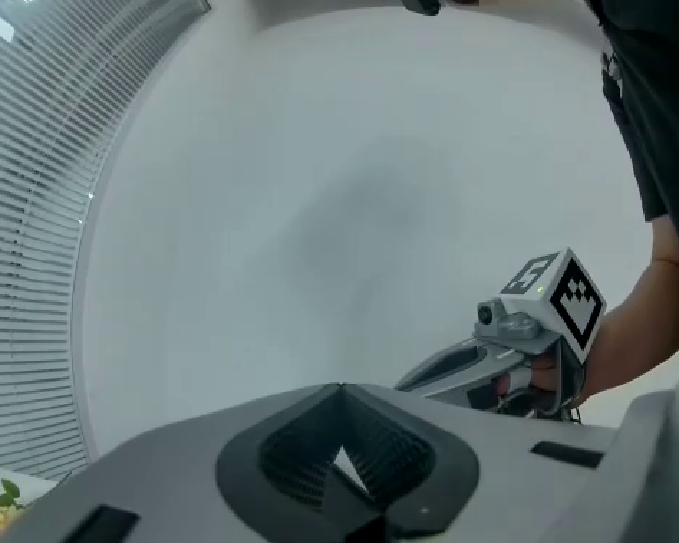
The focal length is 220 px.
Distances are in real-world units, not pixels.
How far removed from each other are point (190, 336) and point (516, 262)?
958 mm

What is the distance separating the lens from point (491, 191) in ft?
1.57

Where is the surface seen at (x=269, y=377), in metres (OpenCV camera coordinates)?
(-0.191, 0.284, 0.535)

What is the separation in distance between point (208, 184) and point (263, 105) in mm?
352

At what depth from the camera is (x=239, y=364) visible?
0.56 meters

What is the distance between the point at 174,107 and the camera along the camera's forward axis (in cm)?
55.3

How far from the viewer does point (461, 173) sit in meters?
0.50

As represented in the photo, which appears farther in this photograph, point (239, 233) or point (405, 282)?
point (239, 233)

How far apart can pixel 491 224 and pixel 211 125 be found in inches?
40.98

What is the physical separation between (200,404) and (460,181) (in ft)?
3.35

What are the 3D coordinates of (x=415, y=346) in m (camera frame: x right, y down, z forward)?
(0.177, 0.176, 0.472)

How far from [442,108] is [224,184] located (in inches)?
28.61

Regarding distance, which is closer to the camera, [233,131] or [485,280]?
[485,280]

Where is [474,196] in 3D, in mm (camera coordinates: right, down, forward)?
(346, -197, 488)

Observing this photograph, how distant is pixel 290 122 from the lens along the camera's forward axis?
623mm

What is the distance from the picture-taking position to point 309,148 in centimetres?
59.3

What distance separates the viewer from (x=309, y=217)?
0.56 meters

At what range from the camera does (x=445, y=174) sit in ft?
1.67

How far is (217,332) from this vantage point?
58.0 centimetres

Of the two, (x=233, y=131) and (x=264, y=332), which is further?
(x=233, y=131)

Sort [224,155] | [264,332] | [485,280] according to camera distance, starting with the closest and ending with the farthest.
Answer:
[485,280], [264,332], [224,155]

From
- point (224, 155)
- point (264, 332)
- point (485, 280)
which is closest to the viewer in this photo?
point (485, 280)

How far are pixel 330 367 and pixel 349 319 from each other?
0.13 meters
